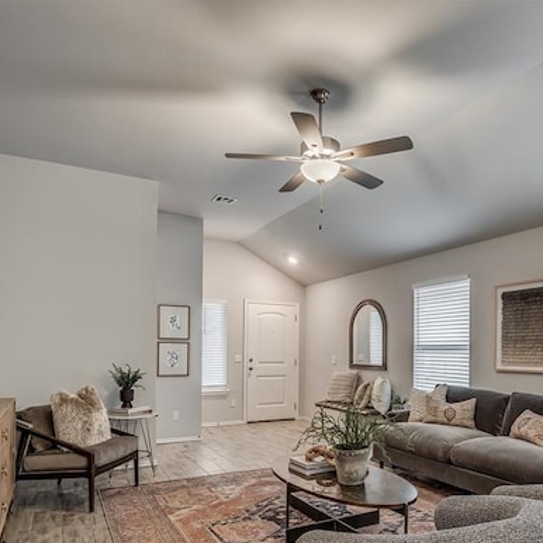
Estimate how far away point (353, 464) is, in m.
2.969
